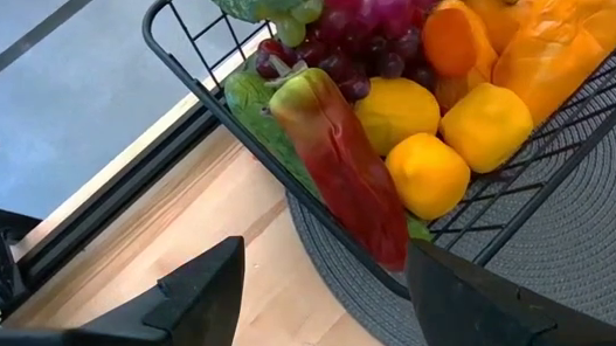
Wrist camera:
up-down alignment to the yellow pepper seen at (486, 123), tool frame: 1.7 centimeters up.
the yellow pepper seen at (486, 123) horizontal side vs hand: Right.
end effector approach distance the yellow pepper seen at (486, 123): 12.5 centimeters.
